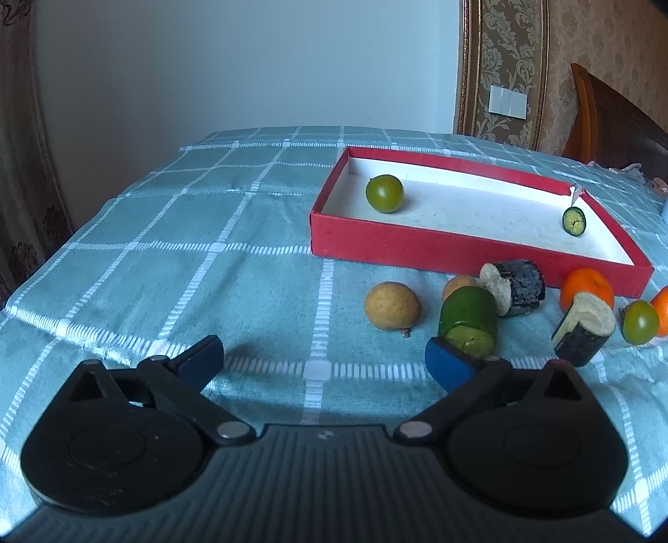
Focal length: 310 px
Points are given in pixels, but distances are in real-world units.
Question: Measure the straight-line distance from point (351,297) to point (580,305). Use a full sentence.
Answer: The distance of point (351,297) from point (580,305) is about 144 mm.

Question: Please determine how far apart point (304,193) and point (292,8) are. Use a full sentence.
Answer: The real-world distance between point (304,193) and point (292,8) is approximately 652 mm.

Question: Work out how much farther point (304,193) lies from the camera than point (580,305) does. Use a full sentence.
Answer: Seen from the camera, point (304,193) lies further off than point (580,305) by about 195 mm.

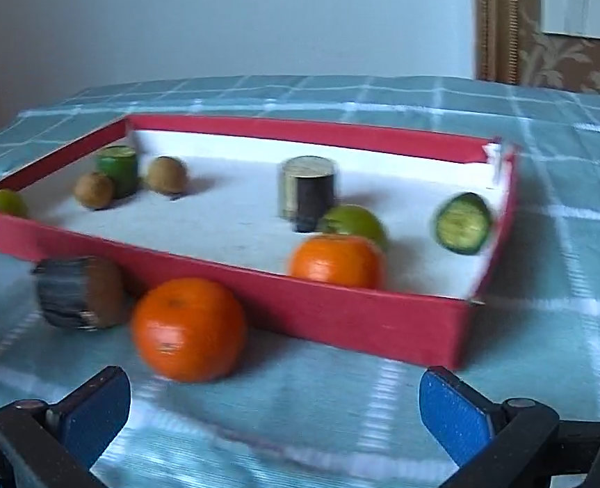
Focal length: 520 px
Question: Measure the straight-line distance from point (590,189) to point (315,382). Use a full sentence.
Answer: The distance of point (590,189) from point (315,382) is about 267 mm.

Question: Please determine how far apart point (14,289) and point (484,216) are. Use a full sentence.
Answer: The real-world distance between point (14,289) and point (484,216) is approximately 263 mm.

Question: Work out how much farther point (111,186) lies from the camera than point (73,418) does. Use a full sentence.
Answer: Seen from the camera, point (111,186) lies further off than point (73,418) by about 250 mm.

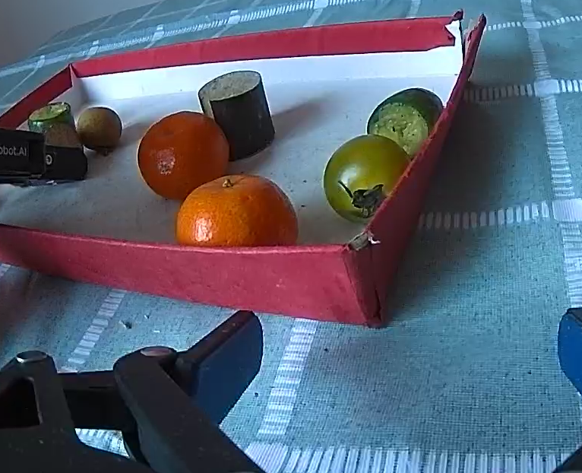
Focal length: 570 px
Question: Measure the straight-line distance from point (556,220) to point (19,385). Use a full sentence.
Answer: The distance of point (556,220) from point (19,385) is about 180 mm.

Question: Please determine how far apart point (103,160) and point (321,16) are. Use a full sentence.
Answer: The real-world distance between point (103,160) and point (321,16) is approximately 239 mm.

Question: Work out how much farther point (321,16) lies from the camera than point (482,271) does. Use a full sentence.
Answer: Seen from the camera, point (321,16) lies further off than point (482,271) by about 278 mm.

